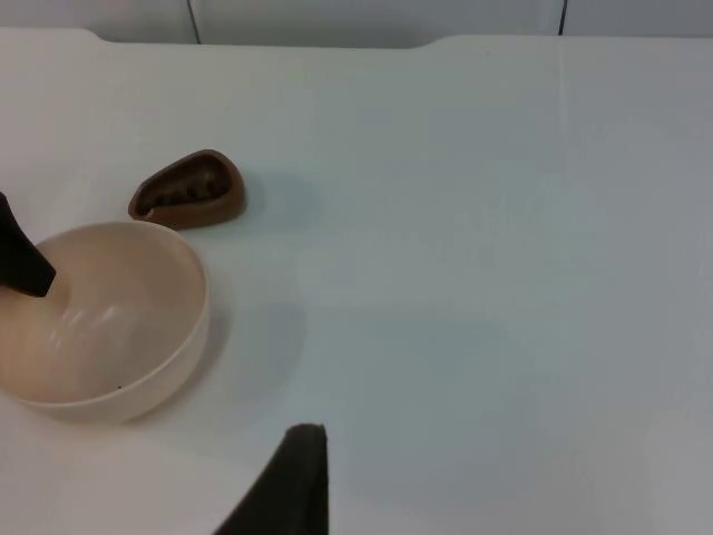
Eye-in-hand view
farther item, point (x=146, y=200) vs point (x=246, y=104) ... Point (x=246, y=104).
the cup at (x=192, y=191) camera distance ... 56.2 centimetres.
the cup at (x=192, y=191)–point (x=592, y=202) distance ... 32.4 centimetres.
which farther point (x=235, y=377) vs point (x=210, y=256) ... Point (x=210, y=256).
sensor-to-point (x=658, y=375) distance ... 44.0 centimetres.
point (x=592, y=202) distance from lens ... 54.7 centimetres.
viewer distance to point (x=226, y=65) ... 71.6 centimetres.
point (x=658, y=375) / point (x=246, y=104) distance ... 44.6 centimetres.
